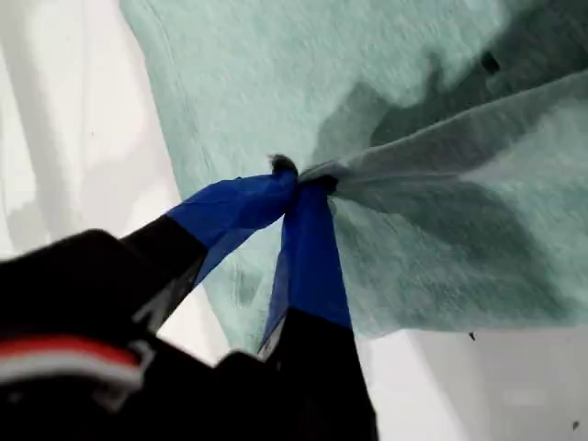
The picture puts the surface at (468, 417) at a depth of 189 mm.
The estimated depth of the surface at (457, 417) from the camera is 192 mm.
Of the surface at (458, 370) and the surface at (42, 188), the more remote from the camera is the surface at (42, 188).
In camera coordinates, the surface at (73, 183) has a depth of 365 mm.
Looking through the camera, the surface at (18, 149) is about 408 mm away.
